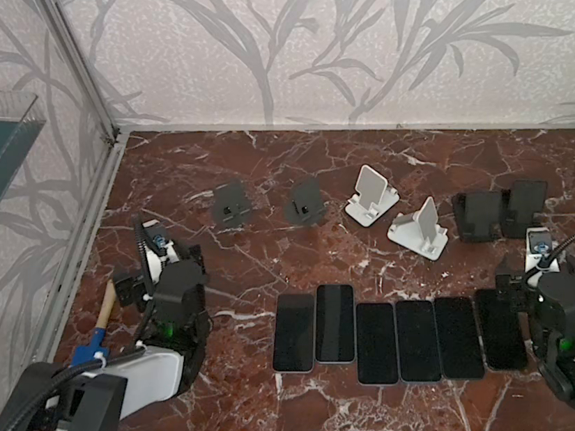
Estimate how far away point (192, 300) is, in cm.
69.7
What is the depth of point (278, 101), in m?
1.24
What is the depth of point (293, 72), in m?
1.17
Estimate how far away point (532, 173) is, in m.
1.18
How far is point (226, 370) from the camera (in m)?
0.88
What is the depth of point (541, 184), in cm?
100.5
